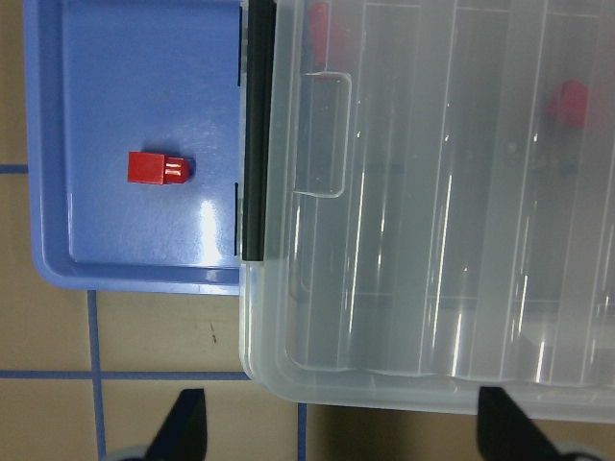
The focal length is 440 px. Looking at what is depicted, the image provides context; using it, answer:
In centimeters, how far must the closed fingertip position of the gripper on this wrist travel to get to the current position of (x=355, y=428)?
40.2

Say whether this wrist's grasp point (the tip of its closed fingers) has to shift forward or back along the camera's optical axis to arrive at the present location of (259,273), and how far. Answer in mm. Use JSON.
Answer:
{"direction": "forward", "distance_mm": 162}

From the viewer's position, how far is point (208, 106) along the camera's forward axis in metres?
0.472

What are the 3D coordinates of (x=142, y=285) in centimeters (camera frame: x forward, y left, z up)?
(47.5, 18.1, -6.0)

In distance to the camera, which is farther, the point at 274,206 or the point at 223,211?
the point at 223,211

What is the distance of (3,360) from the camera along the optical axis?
511mm

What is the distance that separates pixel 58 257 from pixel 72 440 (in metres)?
0.225

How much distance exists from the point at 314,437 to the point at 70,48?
507mm

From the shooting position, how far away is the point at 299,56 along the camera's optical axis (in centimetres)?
30.9

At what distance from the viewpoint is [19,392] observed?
20.33 inches

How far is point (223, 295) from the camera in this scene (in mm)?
484

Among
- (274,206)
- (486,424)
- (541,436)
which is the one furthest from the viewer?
(274,206)

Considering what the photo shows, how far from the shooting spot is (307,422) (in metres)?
0.519

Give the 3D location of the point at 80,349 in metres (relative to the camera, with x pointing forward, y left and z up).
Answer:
(0.509, 0.265, -0.137)

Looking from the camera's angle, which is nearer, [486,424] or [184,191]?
[486,424]

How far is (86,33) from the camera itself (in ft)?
1.512

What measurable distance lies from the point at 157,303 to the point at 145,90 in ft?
0.764

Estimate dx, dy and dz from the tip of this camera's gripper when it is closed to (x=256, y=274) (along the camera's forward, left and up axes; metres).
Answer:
(0.161, 0.052, 0.027)

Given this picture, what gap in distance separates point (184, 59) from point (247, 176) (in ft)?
0.752

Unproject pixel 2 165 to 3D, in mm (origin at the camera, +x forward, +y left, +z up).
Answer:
(480, 335, 70)

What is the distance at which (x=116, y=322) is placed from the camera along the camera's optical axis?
504mm

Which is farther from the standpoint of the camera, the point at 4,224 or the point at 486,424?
the point at 4,224

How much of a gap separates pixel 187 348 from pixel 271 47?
0.351 m

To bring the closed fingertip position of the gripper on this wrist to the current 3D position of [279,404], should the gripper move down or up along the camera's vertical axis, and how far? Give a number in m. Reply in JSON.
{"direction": "down", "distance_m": 0.145}

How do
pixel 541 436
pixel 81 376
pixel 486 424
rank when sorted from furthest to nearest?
pixel 81 376 > pixel 486 424 > pixel 541 436

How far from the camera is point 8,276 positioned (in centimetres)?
49.7

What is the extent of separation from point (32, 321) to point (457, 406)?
1.516 feet
